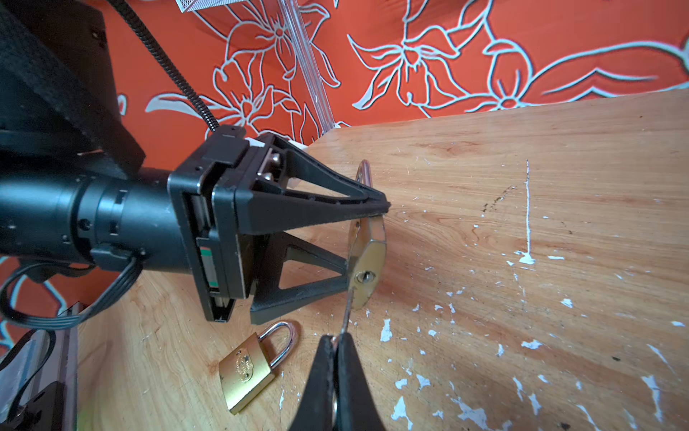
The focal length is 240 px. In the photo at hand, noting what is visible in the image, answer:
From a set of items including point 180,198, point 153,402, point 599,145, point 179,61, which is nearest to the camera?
point 180,198

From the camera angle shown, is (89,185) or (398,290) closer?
(89,185)

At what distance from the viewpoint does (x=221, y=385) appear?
204mm

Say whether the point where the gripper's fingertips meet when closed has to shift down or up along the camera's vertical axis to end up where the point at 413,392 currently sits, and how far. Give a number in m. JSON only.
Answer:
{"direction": "down", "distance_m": 0.071}

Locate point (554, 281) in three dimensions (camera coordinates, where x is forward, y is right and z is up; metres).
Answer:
(0.196, 0.177, -0.056)

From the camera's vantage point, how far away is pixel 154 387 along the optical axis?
0.810 ft

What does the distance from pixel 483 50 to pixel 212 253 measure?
58.3 centimetres

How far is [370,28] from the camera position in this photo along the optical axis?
58.1 cm

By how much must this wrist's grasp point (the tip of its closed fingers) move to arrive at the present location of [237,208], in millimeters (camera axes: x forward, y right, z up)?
(9, -41, 50)

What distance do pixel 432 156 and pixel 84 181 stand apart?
43.1cm

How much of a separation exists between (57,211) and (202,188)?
0.254 feet

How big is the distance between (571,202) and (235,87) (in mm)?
676

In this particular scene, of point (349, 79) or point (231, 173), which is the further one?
point (349, 79)

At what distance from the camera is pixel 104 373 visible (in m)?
0.28

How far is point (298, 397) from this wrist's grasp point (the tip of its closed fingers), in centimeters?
13.8

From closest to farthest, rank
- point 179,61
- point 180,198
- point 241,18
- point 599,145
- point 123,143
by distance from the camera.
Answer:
1. point 180,198
2. point 123,143
3. point 599,145
4. point 179,61
5. point 241,18

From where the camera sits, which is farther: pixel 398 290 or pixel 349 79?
pixel 349 79

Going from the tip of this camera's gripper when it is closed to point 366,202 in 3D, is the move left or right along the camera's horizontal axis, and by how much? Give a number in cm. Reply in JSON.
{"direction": "right", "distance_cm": 1.8}

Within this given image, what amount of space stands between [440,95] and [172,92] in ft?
1.96

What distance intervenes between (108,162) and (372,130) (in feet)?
1.95

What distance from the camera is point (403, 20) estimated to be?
52.9 cm

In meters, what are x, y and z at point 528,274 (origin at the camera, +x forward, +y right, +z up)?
(0.207, 0.165, -0.054)

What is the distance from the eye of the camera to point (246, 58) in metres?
0.62

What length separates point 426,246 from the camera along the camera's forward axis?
270 mm

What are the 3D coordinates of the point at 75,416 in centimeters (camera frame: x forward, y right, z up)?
(25.2, -27.2, -20.4)

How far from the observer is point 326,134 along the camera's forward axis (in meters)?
0.77

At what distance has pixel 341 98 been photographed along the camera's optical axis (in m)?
0.75
